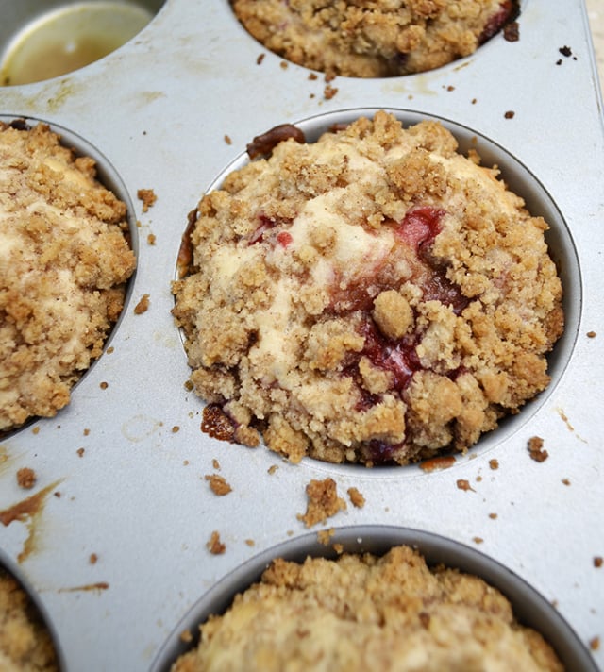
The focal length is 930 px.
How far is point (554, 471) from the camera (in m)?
0.160
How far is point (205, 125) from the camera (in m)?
0.191
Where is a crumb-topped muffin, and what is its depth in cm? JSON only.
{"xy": [369, 295], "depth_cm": 16.1}
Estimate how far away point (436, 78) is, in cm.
19.1
